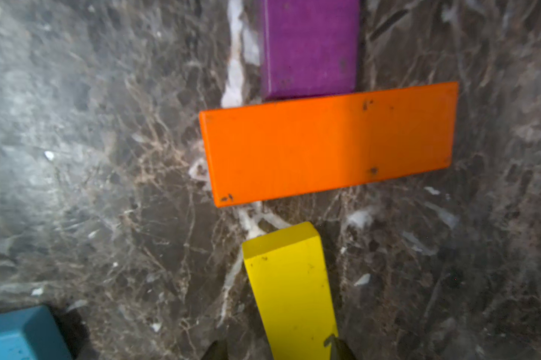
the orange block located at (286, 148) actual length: 8.8 cm
